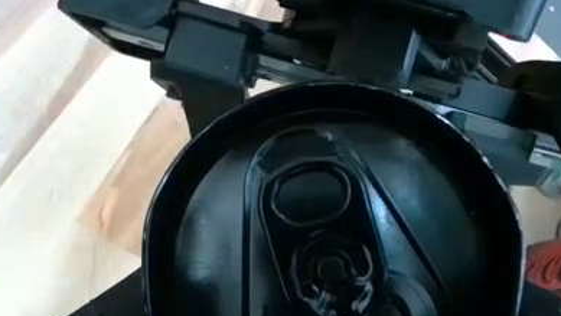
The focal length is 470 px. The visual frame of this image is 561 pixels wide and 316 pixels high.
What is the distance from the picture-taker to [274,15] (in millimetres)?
412

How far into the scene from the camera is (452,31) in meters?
0.128

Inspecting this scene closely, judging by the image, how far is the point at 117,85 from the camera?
317mm

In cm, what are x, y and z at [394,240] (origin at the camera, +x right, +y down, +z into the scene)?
(1.6, 1.2, 6.7)

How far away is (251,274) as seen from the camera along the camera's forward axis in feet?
0.224

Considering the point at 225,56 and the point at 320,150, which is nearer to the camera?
the point at 320,150

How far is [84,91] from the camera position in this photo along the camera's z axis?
0.304 m

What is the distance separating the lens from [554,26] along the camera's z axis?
8.647 ft

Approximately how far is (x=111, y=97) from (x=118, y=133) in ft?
0.084

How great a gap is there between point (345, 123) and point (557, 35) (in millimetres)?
3029

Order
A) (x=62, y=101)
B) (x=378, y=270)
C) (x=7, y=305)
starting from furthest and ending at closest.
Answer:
(x=62, y=101) → (x=7, y=305) → (x=378, y=270)

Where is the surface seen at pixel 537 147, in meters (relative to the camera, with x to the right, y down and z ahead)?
(0.077, -0.003, 0.141)

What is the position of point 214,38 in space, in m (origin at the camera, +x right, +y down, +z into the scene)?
(-0.019, -0.034, 0.137)

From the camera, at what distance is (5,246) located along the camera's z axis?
0.251 metres

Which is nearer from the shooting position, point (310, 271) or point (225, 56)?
point (310, 271)

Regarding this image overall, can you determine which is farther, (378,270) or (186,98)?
(186,98)

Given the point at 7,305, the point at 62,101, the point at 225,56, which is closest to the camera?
the point at 225,56

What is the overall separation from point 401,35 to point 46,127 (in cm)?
23.2

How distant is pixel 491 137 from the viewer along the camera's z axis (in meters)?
0.145

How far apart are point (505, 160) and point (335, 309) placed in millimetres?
97

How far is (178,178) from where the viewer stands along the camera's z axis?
0.068 meters

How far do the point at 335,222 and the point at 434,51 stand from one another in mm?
92
